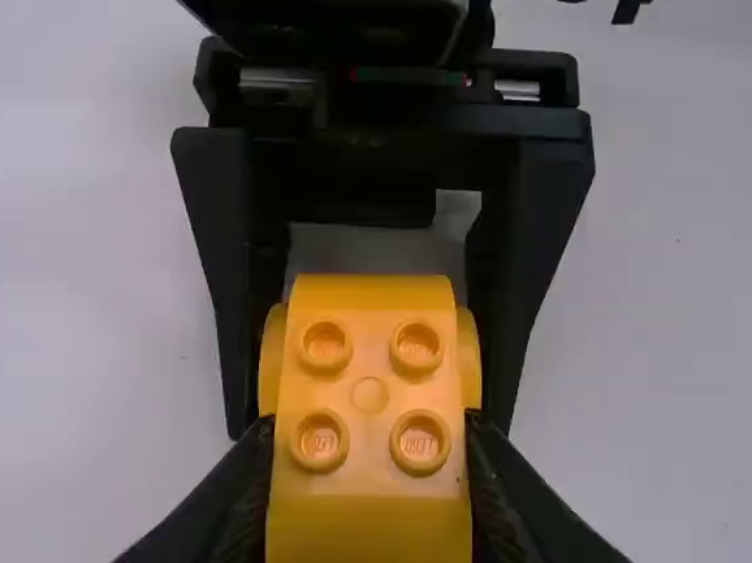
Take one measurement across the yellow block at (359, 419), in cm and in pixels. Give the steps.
Actual span ≈ 3.2 cm
Edge pixels: (276, 419), (462, 419)
Apparent span = 462 - 276 = 186 px
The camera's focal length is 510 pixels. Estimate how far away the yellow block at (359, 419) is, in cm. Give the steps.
Depth = focal length · actual span / apparent span = 510 · 3.2 / 186 = 8.8 cm
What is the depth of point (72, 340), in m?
0.161
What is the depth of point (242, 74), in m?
0.133
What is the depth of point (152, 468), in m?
0.137
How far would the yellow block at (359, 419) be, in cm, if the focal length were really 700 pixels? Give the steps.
Depth = focal length · actual span / apparent span = 700 · 3.2 / 186 = 12.0 cm
